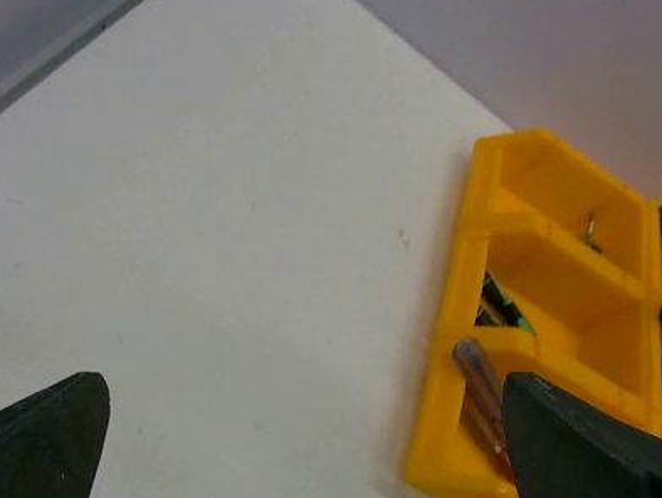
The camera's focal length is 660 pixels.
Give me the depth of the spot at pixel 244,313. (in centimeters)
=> Around 47.3 centimeters.
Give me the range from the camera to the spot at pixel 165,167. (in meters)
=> Depth: 0.503 meters.
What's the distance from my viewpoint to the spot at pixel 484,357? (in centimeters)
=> Around 47.0 centimeters.
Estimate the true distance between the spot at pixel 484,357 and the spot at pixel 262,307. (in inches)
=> It comes to 6.5 inches.
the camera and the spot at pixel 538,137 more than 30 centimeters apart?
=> Yep.
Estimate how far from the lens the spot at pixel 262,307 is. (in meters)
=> Approximately 0.483 meters.
